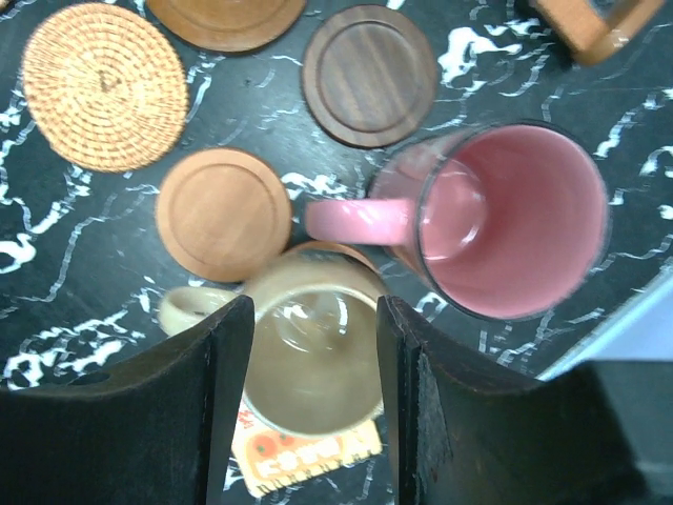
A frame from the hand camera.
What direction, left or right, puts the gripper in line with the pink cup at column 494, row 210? right
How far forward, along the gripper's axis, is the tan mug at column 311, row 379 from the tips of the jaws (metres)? about 0.025m
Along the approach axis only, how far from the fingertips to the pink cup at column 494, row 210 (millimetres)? about 108mm
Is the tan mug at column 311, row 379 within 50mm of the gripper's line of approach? no
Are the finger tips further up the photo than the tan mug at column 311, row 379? yes
